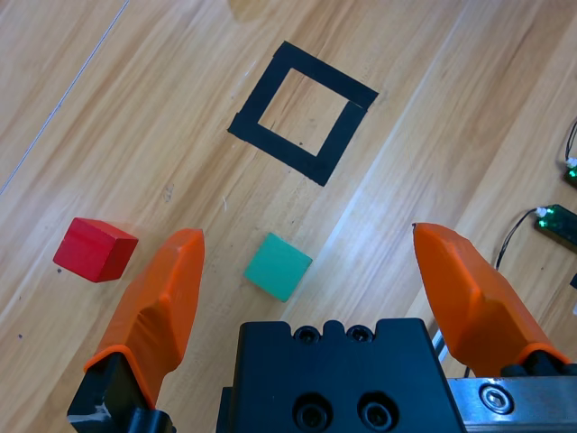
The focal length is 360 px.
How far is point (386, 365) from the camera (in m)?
0.070
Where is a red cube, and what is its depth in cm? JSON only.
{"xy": [95, 250], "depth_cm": 27.9}
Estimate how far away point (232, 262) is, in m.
0.316
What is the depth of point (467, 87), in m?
0.324
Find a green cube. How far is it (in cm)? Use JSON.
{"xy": [279, 265], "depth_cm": 27.4}
